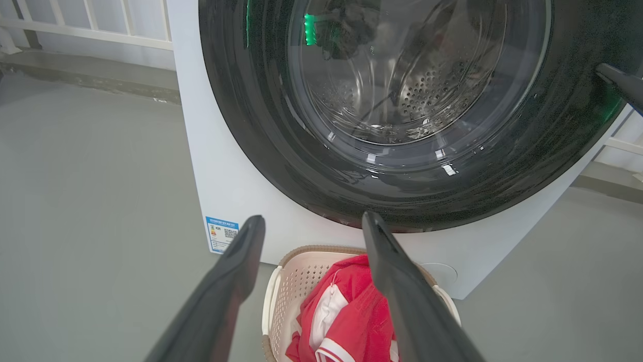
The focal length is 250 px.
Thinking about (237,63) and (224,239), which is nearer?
(237,63)

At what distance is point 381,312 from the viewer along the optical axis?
1.219 feet

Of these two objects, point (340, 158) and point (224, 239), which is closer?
point (340, 158)

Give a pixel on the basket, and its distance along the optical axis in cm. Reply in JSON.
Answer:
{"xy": [296, 280], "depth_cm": 47.6}

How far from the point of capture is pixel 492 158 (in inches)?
12.23

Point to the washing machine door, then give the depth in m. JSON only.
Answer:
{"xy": [249, 99], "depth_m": 0.300}

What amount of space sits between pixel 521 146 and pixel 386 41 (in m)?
0.20

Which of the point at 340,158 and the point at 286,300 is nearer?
the point at 340,158

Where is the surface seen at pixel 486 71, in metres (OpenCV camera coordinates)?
(0.191, -0.127, 0.282)

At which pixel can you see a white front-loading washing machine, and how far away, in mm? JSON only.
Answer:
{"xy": [198, 151], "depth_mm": 384}

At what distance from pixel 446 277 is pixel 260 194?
0.40 meters

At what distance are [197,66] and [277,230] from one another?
0.30 meters

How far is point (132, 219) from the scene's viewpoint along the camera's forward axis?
59.4 cm

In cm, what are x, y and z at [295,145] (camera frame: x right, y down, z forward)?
(-3.5, -4.7, 33.6)

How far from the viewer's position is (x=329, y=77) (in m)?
0.31

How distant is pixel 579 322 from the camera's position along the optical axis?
538 millimetres

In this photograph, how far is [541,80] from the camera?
0.839ft

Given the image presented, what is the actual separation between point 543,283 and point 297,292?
62.0cm

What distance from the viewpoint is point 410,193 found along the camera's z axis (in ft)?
1.15

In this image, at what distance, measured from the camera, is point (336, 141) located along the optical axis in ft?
1.16
